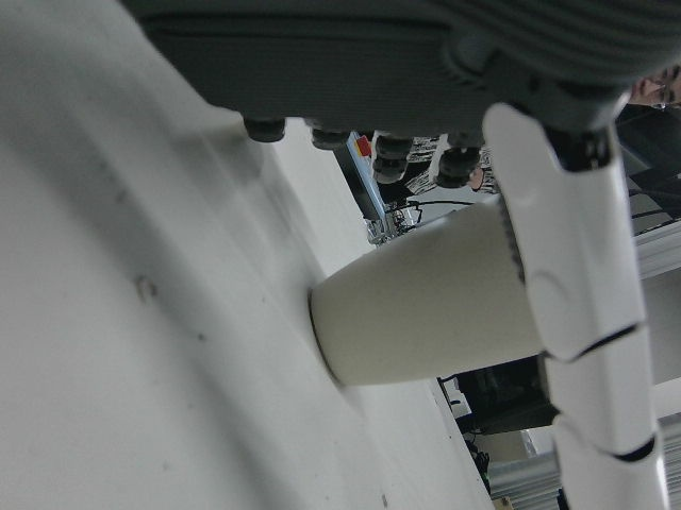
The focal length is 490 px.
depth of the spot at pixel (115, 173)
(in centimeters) 11.5 centimeters, roughly.
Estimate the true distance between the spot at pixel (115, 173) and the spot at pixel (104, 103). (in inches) 0.8 inches
